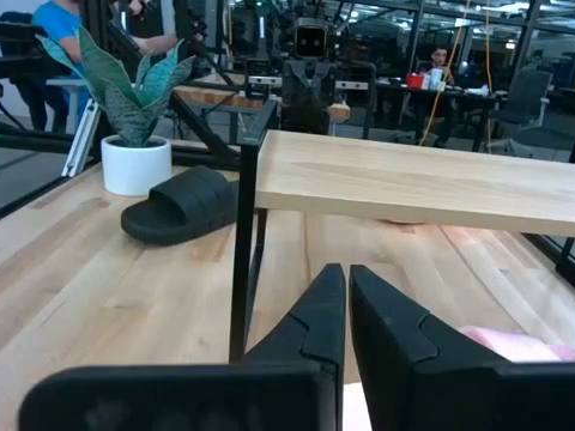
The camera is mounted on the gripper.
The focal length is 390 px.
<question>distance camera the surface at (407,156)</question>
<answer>about 39 cm</answer>
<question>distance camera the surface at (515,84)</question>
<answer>about 393 cm</answer>
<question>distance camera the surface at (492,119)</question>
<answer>about 416 cm</answer>
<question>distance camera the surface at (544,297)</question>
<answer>about 43 cm</answer>
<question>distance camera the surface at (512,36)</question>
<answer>about 388 cm</answer>
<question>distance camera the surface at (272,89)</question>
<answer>about 57 cm</answer>
